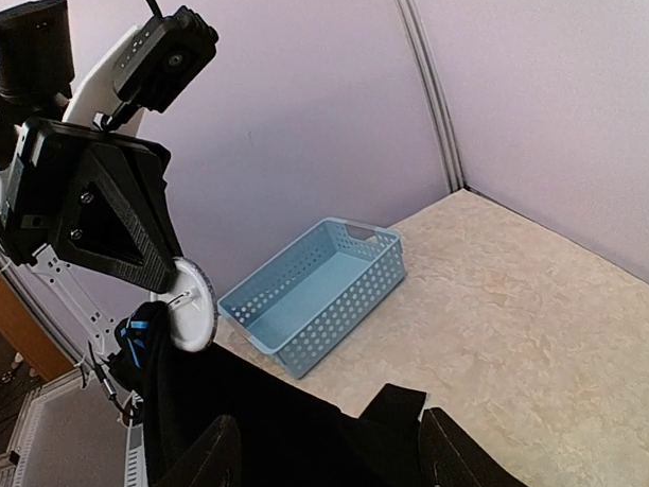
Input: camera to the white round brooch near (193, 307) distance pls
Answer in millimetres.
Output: 145 mm.
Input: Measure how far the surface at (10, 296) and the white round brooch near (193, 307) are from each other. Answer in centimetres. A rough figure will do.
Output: 159 cm.
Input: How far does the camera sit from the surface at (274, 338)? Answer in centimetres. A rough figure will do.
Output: 62 cm.
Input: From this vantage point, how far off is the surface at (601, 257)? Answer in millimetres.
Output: 489 mm.
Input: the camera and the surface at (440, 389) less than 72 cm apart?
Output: Yes.
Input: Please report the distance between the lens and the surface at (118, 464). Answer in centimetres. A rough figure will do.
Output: 46 cm.
